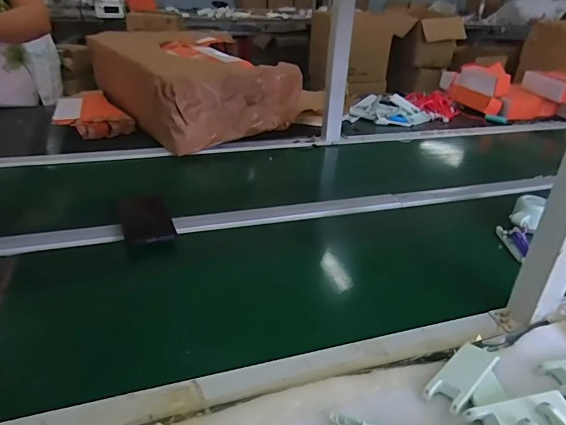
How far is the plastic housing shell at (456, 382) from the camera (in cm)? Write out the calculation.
Edges: (495, 353), (451, 412)
True size ≈ 8.0 cm
Apparent size = √((495 − 451)² + (412 − 353)²) = 74 px
Focal length ≈ 430 px
Distance from the camera = focal length × true size ÷ apparent size = 430 × 8.0 ÷ 74 = 46.5 cm
